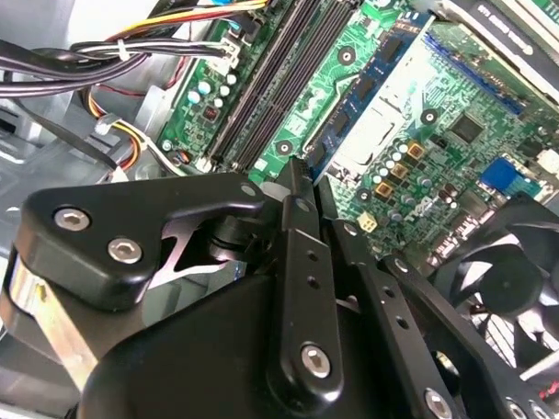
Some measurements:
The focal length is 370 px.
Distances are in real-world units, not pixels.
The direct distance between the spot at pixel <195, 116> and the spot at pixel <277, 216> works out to 156 mm.
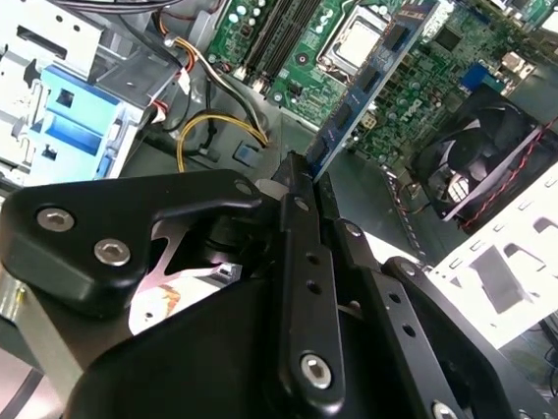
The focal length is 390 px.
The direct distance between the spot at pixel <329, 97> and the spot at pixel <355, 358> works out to 337 mm.
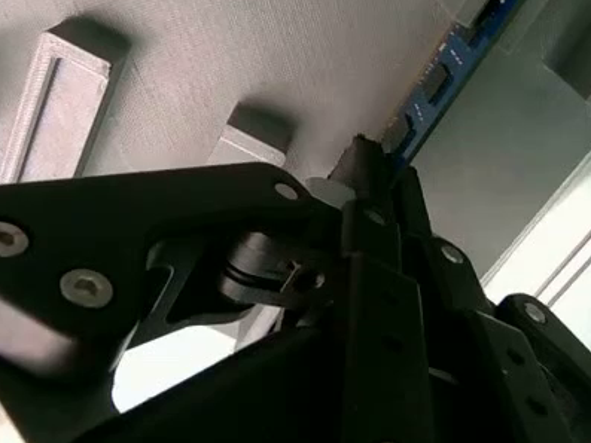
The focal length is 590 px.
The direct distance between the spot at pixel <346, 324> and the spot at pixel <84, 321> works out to 35 mm.
